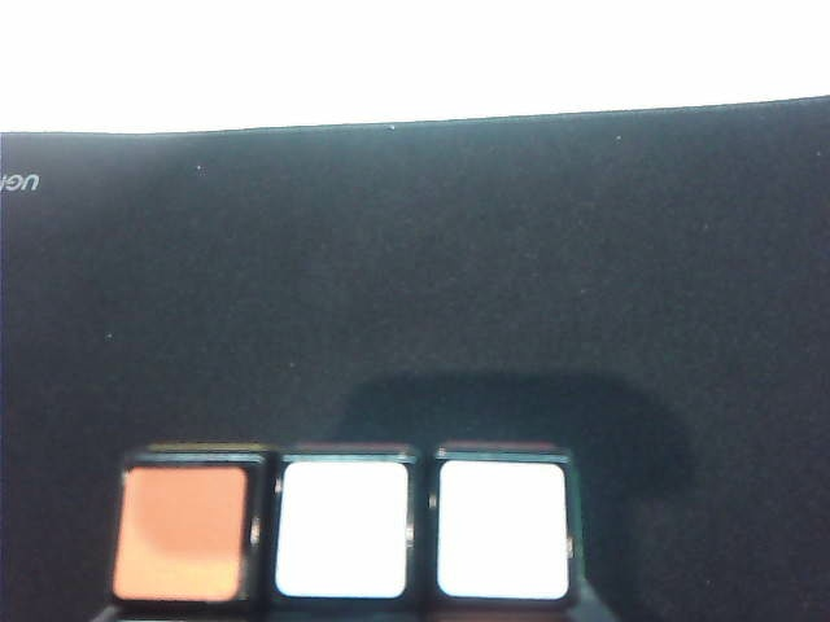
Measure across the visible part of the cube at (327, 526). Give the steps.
True size ≈ 2.0 cm
Edge pixels: (278, 526), (411, 526)
Size in the image = 411 − 278 = 133 px
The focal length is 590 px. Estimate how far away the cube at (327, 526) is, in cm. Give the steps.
Distance from the camera = focal length × true size / size in the image = 590 × 2.0 / 133 = 8.9 cm
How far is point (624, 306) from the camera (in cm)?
15.3
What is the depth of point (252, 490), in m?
0.091
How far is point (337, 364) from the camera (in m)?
0.159
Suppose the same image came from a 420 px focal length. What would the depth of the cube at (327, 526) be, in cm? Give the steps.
Distance from the camera = focal length × true size / size in the image = 420 × 2.0 / 133 = 6.3 cm
